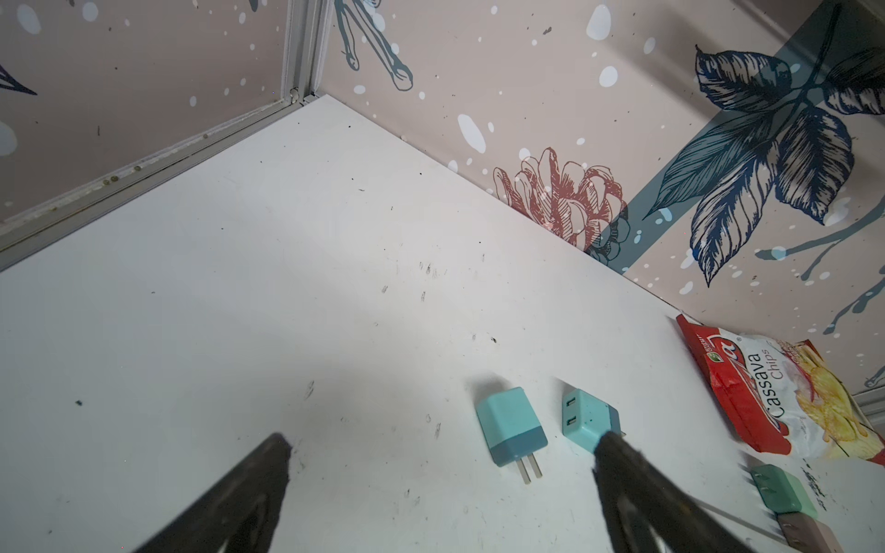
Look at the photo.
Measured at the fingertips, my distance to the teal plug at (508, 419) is 166 mm.
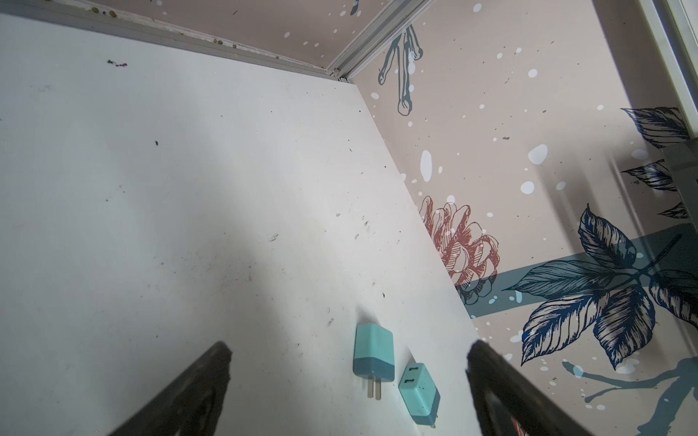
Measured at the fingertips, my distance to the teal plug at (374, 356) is 172 mm.
